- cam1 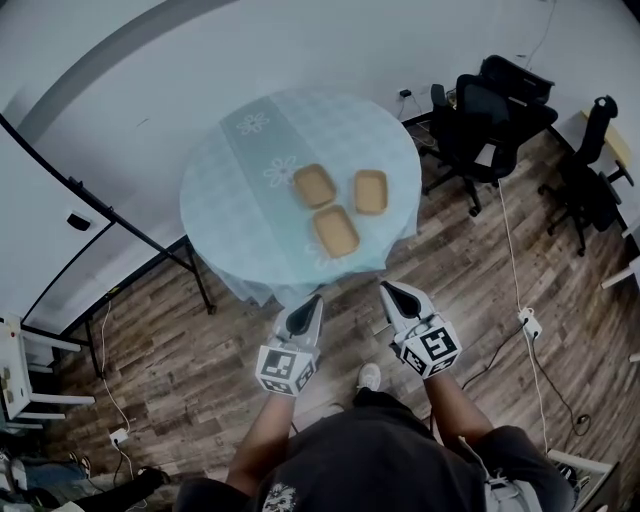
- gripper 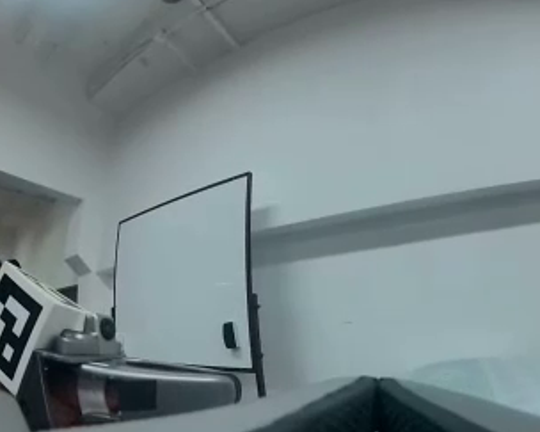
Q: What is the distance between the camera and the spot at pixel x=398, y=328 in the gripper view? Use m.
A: 1.06
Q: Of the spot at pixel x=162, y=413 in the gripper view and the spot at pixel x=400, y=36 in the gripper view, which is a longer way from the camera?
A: spot at pixel x=400, y=36 in the gripper view
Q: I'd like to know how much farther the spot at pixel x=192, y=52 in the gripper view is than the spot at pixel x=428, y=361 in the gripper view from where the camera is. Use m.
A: 1.35
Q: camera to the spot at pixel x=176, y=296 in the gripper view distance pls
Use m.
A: 1.44
